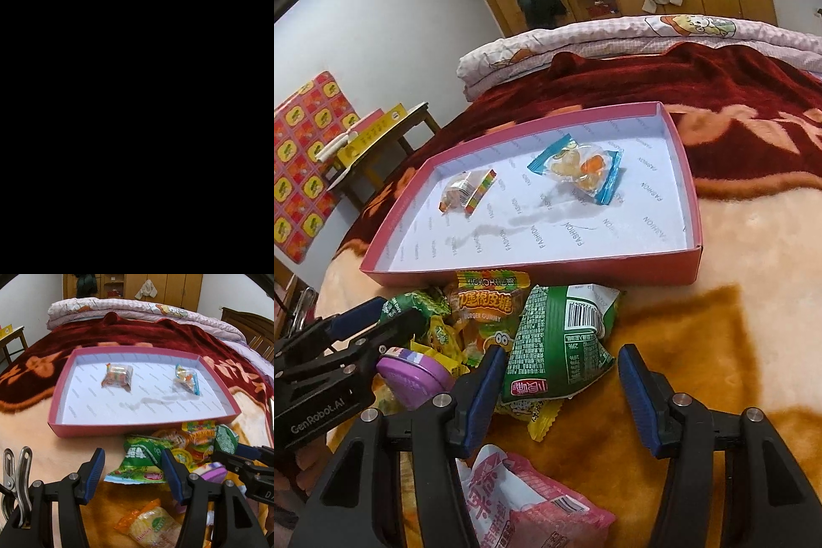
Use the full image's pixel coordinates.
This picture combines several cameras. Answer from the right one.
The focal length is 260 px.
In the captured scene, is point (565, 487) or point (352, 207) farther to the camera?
point (352, 207)

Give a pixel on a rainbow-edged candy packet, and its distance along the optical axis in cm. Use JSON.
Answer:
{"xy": [467, 192], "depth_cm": 22.5}

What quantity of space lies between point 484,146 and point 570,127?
0.102 metres

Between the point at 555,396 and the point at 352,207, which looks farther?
the point at 352,207

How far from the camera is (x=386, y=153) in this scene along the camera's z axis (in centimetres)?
129.8

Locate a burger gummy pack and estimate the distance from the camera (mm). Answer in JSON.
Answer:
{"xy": [487, 312], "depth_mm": 130}

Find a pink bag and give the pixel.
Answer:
[521,506]

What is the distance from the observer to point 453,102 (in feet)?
5.781

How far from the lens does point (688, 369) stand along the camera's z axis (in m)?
0.104

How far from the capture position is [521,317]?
0.416 ft

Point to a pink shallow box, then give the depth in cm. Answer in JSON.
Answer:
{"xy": [591, 271], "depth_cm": 12.7}

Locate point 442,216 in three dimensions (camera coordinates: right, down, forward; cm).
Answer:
(-10.8, -5.8, 24.7)

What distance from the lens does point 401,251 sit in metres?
0.247

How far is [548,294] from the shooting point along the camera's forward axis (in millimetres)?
118

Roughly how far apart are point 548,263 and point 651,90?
0.364 m

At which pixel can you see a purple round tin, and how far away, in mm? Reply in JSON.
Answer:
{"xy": [411, 375], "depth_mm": 99}

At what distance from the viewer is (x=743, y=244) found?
123mm

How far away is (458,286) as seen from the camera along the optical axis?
0.157 metres

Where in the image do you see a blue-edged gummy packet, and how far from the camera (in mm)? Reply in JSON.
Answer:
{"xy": [578, 169], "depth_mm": 185}

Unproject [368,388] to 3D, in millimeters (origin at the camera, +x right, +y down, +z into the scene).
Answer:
(-83, 51, 89)

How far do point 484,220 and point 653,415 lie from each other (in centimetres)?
19.3

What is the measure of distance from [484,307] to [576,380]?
0.059m

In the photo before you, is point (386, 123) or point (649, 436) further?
point (386, 123)
